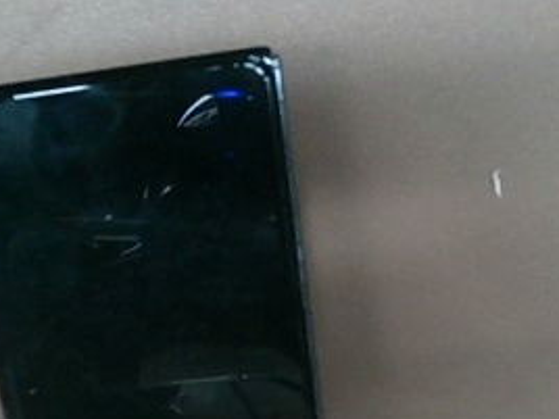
<question>what is distance between pixel 389,38 and the phone seen at 134,370</question>
<answer>about 8.8 centimeters</answer>
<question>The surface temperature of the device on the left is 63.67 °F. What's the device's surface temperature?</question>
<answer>63.67 °F</answer>
<question>Camera-to-pixel 282,367 range?</question>
<answer>about 16.9 centimeters</answer>
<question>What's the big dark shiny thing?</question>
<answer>It looks like a phone or a similar flat device, partly out of view.</answer>
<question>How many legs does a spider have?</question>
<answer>A spider has eight legs.</answer>
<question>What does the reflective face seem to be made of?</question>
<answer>It seems to be made of glass or glossy plastic.</answer>
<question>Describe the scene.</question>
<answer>A glossy black object with rounded corners, which looks like a phone or tablet, lies on a plain beige-brown surface. Its shiny face shows faint reflections and a small blue glow near the top corner. A tiny white sliver lies on the surface to its right.</answer>
<question>Determine whether pixel 459,392 is positioned farther from the camera than pixel 113,332. Write 1 for yes and 0 for no.</question>
<answer>1</answer>
<question>So is the phone seen at 134,370 further from the camera than 7.1 centimeters, would you say? Write 1 for yes and 0 for no.</question>
<answer>1</answer>
